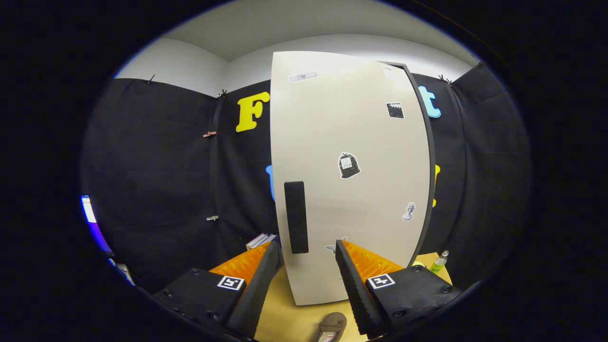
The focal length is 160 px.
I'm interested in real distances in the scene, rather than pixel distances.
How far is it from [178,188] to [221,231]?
1.501 ft

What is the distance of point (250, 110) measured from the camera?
86.3 centimetres

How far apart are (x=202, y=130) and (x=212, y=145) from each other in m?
0.15

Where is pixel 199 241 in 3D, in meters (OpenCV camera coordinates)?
(-0.701, 0.476, 0.740)

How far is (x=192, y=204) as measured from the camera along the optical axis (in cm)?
75.4

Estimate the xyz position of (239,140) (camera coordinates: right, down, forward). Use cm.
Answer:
(-43.7, -26.9, 89.8)

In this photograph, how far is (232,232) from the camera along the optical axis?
933 mm

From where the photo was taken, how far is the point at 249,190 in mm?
900

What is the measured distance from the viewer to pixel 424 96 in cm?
65.7

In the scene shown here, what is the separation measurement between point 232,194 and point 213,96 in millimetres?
882

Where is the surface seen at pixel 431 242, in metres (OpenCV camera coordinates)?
(0.858, 0.526, 0.730)

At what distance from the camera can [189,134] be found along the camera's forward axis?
2.451ft

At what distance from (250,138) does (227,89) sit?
0.59m

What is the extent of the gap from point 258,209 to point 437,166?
114.4 cm

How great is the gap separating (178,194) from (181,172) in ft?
0.49

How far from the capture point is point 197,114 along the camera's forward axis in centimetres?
78.0

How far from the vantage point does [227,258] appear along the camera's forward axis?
90.8 cm

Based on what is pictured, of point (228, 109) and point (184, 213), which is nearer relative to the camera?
point (184, 213)

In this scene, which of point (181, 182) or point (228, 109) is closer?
point (181, 182)

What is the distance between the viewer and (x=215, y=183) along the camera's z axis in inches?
35.84
